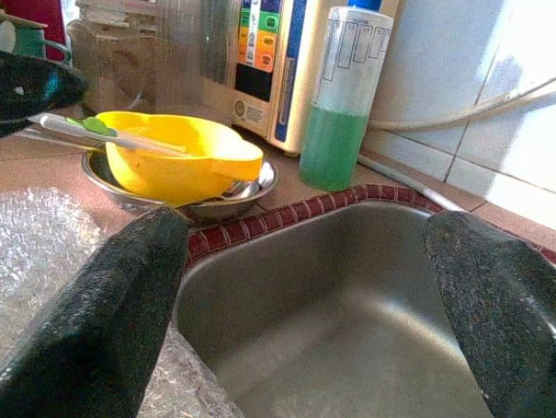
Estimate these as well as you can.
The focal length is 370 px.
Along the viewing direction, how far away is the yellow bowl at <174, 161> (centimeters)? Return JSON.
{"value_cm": 25.8}
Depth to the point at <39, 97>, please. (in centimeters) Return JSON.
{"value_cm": 16.9}
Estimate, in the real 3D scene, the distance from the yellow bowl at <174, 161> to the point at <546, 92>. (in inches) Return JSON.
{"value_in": 15.0}
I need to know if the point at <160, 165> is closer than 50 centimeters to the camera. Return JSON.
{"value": true}
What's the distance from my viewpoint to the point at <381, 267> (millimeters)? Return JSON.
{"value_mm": 438}
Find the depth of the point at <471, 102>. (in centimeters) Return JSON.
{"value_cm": 43.3}
